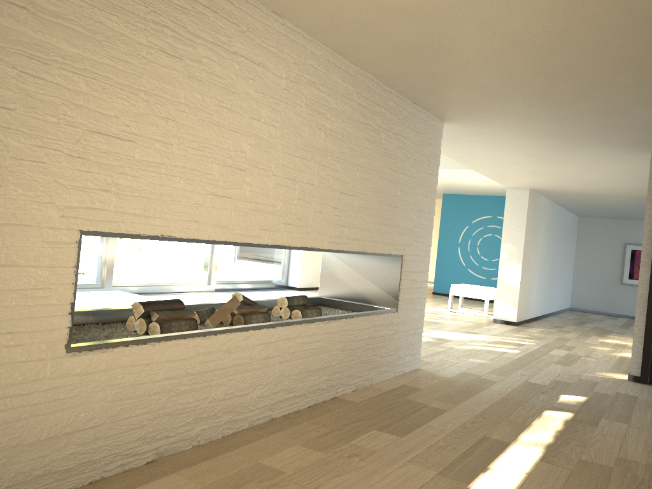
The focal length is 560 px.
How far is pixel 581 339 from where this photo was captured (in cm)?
726

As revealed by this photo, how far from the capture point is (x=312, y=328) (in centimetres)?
311

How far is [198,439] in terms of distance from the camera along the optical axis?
241cm

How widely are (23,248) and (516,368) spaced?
13.7 ft

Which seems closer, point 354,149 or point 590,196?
point 354,149

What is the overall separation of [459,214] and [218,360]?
33.3ft

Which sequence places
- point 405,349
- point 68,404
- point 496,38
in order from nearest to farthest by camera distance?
point 68,404 < point 496,38 < point 405,349

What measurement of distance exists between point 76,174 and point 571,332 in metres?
7.49

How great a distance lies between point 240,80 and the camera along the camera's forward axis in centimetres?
245

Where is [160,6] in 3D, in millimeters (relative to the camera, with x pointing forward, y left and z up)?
(2061, 605, 842)

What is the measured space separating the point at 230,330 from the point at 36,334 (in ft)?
3.03

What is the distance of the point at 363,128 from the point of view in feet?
11.1

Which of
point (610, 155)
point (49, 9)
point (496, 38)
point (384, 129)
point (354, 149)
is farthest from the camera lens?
point (610, 155)

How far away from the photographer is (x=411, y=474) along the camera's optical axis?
7.70 ft

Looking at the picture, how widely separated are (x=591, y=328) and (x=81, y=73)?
8.53m

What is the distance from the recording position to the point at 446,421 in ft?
10.2

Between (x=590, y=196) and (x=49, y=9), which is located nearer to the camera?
(x=49, y=9)

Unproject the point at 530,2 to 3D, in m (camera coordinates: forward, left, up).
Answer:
(2.24, -0.81, 0.93)

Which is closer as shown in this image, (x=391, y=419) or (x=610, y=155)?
(x=391, y=419)

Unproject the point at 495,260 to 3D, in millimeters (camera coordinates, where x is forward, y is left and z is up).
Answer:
(11558, -3474, -468)

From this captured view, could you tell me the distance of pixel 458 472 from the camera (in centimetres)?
242

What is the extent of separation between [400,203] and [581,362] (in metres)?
2.89

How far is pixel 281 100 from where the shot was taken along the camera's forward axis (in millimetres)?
2713
